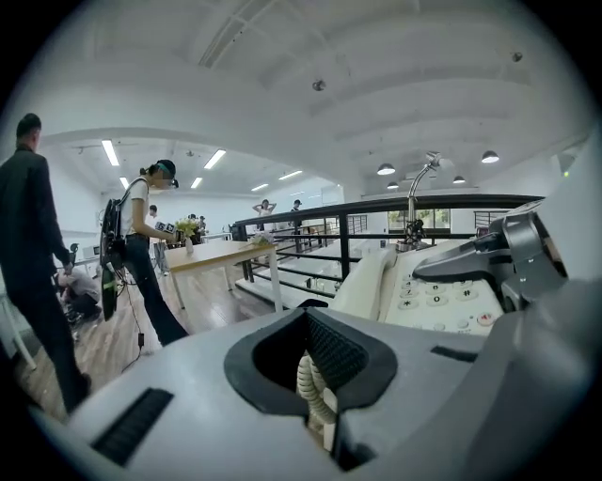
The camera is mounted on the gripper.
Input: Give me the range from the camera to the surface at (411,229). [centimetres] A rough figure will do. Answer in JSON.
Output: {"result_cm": 56}
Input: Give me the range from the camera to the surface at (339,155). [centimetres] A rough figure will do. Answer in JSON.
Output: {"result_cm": 455}
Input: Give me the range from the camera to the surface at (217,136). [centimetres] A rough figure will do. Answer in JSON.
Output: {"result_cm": 156}
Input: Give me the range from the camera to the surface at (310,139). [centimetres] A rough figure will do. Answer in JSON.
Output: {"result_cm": 325}
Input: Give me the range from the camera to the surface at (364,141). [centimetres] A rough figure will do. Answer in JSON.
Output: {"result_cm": 424}
